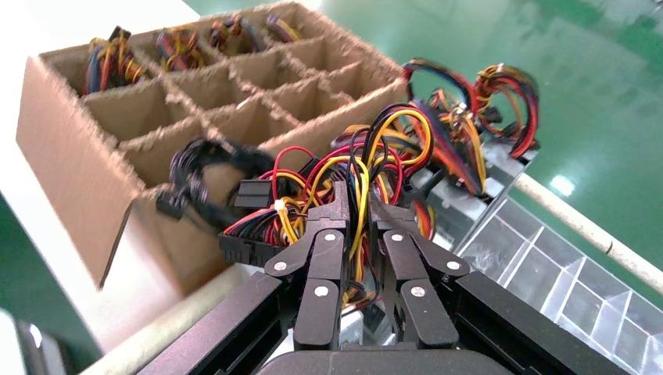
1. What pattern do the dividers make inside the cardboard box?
The dividers form a grid of compartments.
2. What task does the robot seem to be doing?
Sorting cable bundles into a divided box.
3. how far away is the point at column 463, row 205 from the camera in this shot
41.0 cm.
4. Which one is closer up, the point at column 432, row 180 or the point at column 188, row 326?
The point at column 188, row 326.
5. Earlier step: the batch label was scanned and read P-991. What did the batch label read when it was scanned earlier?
The batch label read P-991.
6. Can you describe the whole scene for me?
A black two-fingered gripper is holding a bundle of multicolored wires in front of a cardboard box divided into compartments. Some compartments contain wire bundles while others are empty. More wires and a clear divided tray are on the right, with a shiny green floor behind.
